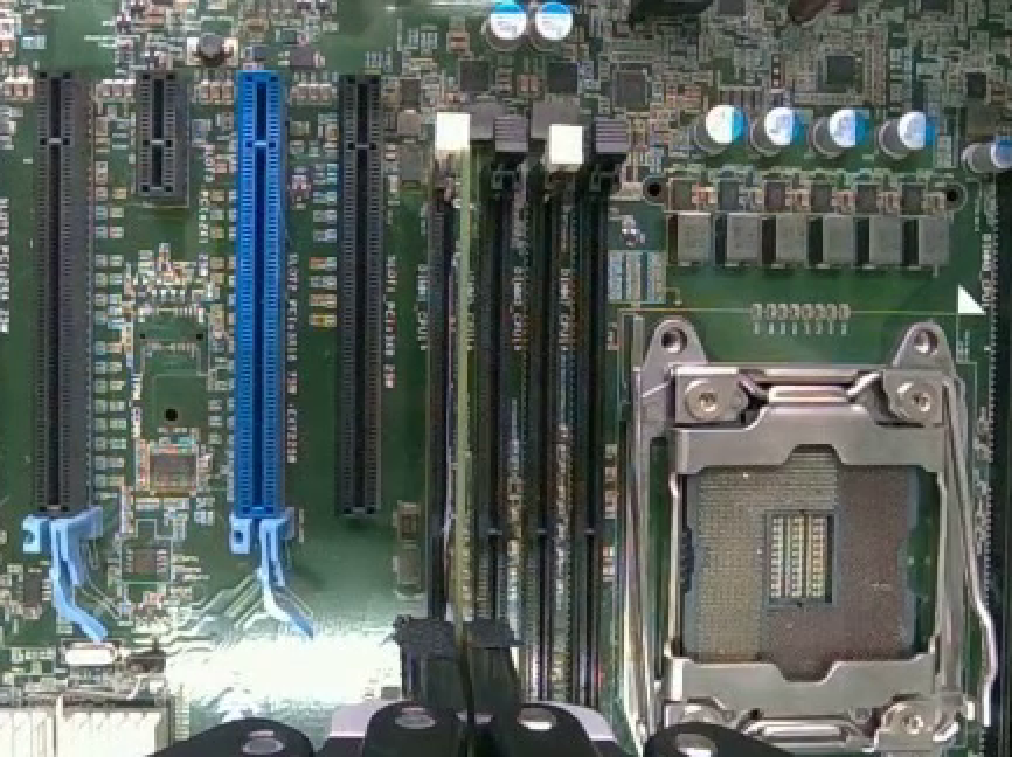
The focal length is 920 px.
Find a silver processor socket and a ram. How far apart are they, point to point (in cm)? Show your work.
Silver processor socket: at (809, 538), depth ≈ 19.8 cm
Ram: at (466, 396), depth ≈ 19.2 cm
Offset in the image plane ≈ 8.1 cm
Depth offset = 19.8 - 19.2 = 0.6 cm
Distance = √(offset in the image plane² + depth offset²) = √(8.1² + 0.6²) = 8.1 cm
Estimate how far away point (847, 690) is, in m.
0.20
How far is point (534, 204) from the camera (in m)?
0.19
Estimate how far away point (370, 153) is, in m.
0.19
